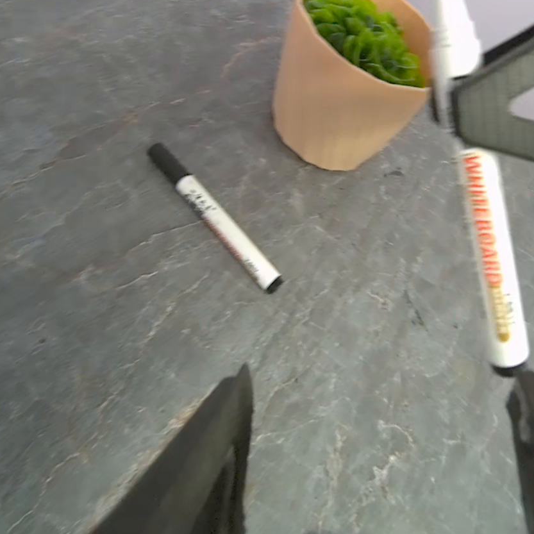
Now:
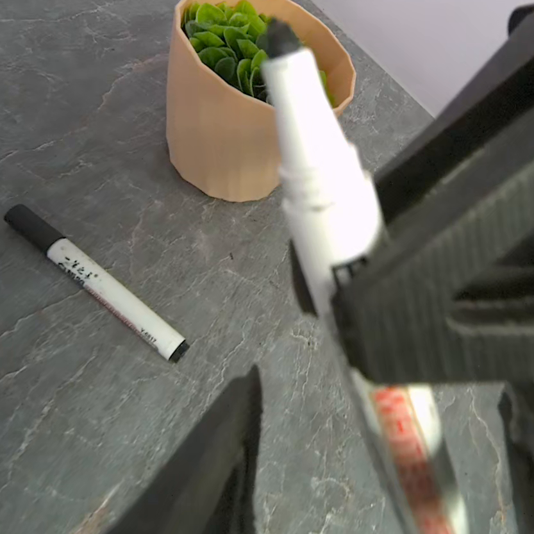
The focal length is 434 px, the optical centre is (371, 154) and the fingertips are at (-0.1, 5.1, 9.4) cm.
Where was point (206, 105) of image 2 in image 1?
[315, 74]
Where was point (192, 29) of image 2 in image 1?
[310, 6]
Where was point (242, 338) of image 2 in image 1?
[326, 287]
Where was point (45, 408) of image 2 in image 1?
[169, 307]
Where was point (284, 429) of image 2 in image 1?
[357, 372]
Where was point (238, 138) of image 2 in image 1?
[339, 105]
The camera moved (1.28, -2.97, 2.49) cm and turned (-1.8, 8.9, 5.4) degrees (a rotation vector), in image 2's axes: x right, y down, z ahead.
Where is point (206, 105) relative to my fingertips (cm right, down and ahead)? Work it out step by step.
Match in image 1: (315, 74)
Lens distortion: small
Without the rotation = (315, 74) rotated by (1.8, -8.9, -5.4) degrees = (236, 66)
Shift in y = 66 - 105 = -39 px
Pixels from centre = 66 - 154 = -88 px
Depth = (focal length · move down - pixels from centre · move ahead) / shift = (434 · (-2.97) - (-88) · 2.49) / (-39) = (-1288.98 - (-219.12)) / (-39) = -1069.86 / (-39) = 27.4 cm
Right of the camera ≈ -10.4 cm
Down from the camera ≈ -2.9 cm
Offset = (right, down, depth) - fingertips = (-10.4, -2.9, 27.4) - (-0.1, 5.1, 9.4) = (-10.3, -8.0, 18.0) cm
Between the fingers? no
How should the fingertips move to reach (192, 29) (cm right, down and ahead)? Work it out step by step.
Match in image 1: (310, 6)
Lens distortion: small, but non-square pixels can throw off triangulation
Estimated depth ≈ 29.6 cm
Right of the camera ≈ -12.2 cm
Down from the camera ≈ -8.0 cm
Offset = (right, down, depth) - fingertips = (-12.2, -8.0, 29.6) - (-0.1, 5.1, 9.4) = (-12.1, -13.1, 20.2) cm
Between the fingers? no
